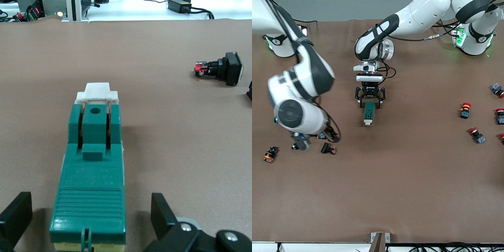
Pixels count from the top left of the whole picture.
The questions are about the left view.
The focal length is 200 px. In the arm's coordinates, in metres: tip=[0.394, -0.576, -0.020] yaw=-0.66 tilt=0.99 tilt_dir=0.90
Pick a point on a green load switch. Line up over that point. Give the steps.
Green load switch: pixel (92, 184)
Going straight down, the gripper lands at: (91, 205)
Error right in the image ≈ 0.002 m
Error up in the image ≈ -0.009 m (measured parallel to the ground, though from here the point appears above the landing spot)
Image right, in the arm's axes = (cos(yaw), sin(yaw)) = (cos(-0.66), sin(-0.66)) = (0.790, -0.613)
Image up, in the arm's axes = (-sin(yaw), cos(yaw)) = (0.613, 0.790)
Move = error right × image right + error up × image up = 0.002 × (0.790, -0.613) + (-0.009) × (0.613, 0.790) = (-0.004, -0.008) m
Target = tip + move = (0.394, -0.576) + (-0.004, -0.008) = (0.390, -0.584) m
Distance to move = √((-0.004)² + (-0.008)²) = 0.009 m
Lined up before moving (within 0.02 m)? 0.009 < 0.02, so yes
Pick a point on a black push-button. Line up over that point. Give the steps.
Black push-button: pixel (220, 69)
Going straight down, the gripper lands at: (91, 205)
Error right in the image ≈ 0.186 m
Error up in the image ≈ 0.200 m
Image right, in the arm's axes = (cos(yaw), sin(yaw)) = (cos(-0.66), sin(-0.66)) = (0.790, -0.613)
Image up, in the arm's axes = (-sin(yaw), cos(yaw)) = (0.613, 0.790)
Move = error right × image right + error up × image up = 0.186 × (0.790, -0.613) + 0.200 × (0.613, 0.790) = (0.270, 0.044) m
Target = tip + move = (0.394, -0.576) + (0.270, 0.044) = (0.664, -0.532) m
Distance to move = √(0.270² + 0.044²) = 0.274 m
Lined up before moving (within 0.02 m)? 0.274 ≥ 0.02, so no
